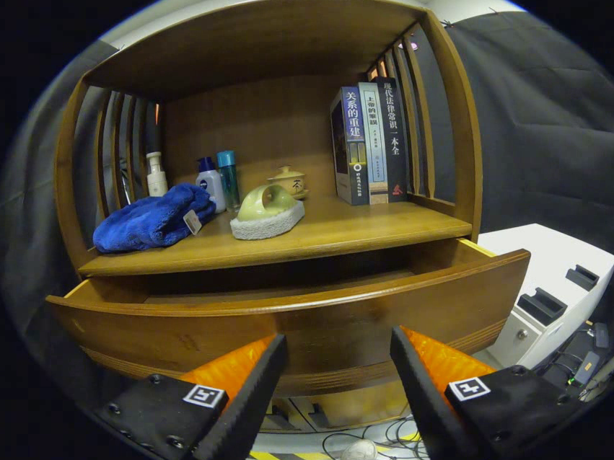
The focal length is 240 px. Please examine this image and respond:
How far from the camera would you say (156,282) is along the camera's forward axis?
39.5cm

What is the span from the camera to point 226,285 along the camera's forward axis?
1.290 feet

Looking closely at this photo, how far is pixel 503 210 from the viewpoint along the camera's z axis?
824 mm

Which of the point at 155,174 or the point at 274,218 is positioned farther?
the point at 155,174

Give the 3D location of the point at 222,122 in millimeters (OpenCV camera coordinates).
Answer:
(-220, -311, 515)

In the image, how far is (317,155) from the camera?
556mm

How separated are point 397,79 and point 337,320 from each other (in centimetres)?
44.8

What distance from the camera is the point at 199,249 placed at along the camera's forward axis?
0.856ft

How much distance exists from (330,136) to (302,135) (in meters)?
0.067

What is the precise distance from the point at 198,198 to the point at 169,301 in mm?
218

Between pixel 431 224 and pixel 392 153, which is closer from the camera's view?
pixel 431 224

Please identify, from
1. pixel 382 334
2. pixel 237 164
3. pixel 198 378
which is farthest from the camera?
pixel 237 164

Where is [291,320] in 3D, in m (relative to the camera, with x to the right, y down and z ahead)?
(-0.010, 0.061, 0.130)

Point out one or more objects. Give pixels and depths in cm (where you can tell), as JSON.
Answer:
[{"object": "countertop", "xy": [371, 225], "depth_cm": 27.4}, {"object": "blue towel", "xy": [151, 221], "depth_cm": 26.2}, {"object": "white cabinet", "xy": [552, 290]}, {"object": "small lidded pot", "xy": [290, 182], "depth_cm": 48.4}]

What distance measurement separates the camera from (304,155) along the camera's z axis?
21.86 inches

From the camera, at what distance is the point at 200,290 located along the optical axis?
391 millimetres

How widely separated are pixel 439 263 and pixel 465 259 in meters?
0.061

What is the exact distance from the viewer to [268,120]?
0.522m
